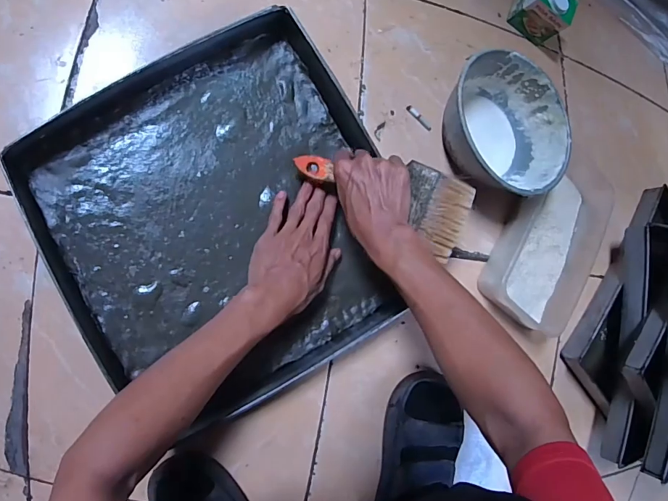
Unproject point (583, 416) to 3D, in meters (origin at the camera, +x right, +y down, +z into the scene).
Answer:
(0.474, 0.303, 0.692)

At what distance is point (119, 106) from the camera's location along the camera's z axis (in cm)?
49.5

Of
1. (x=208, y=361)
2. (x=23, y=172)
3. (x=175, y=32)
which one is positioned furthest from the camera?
(x=175, y=32)

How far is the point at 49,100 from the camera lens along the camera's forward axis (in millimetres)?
484

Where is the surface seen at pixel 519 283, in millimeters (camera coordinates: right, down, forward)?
(281, 50, 628)

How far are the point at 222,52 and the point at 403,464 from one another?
59.4 cm

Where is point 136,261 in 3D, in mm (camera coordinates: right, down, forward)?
(-244, 14, 514)

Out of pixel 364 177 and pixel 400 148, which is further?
pixel 400 148

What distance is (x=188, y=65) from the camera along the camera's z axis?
52.1cm

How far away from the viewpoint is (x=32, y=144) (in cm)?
43.6

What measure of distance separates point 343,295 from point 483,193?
26.4 centimetres

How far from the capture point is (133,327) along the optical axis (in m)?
0.509

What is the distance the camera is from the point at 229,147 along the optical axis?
544 mm

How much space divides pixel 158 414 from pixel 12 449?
362 millimetres

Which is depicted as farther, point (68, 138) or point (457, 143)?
point (457, 143)

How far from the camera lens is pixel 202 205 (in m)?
0.536

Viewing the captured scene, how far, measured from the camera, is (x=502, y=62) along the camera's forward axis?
0.567 meters

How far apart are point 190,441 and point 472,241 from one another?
1.542 ft

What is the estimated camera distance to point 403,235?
1.505 feet

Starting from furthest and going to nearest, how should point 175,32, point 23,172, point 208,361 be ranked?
point 175,32 → point 23,172 → point 208,361

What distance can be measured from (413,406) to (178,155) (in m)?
0.447

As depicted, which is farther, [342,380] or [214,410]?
[342,380]

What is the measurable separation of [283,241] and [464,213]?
0.211 metres
